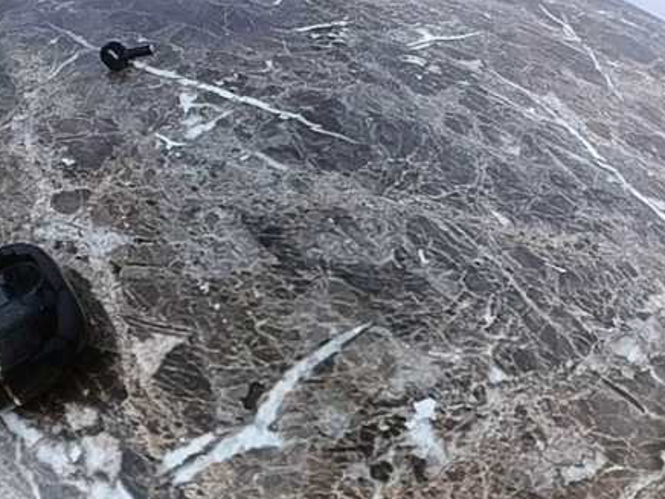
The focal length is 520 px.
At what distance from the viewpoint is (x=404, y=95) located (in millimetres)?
256

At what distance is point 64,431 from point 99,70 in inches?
8.65

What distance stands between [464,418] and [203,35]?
27.1 cm

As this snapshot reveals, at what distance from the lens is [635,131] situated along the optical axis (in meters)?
0.26

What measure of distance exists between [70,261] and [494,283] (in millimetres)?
146

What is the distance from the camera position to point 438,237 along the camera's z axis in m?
0.18

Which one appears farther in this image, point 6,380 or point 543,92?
point 543,92

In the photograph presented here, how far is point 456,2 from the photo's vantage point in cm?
37.5

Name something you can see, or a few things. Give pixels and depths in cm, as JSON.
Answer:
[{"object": "closed black case", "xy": [8, 322], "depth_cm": 11.9}, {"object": "dark marbled worktop", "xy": [453, 200], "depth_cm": 19.8}]

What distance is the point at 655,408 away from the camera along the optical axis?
137mm

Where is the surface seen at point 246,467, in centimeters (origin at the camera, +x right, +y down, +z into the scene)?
(-2.1, 5.4, 12.1)

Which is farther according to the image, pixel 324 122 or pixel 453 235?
pixel 324 122

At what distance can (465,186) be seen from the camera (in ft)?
0.67

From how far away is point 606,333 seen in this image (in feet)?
0.52

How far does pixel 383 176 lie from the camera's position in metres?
0.21

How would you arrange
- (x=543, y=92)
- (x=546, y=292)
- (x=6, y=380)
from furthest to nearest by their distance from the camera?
(x=543, y=92) → (x=546, y=292) → (x=6, y=380)

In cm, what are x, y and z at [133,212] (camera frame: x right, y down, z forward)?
(-7.4, -1.4, 18.4)

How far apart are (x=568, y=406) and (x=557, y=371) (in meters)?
0.01
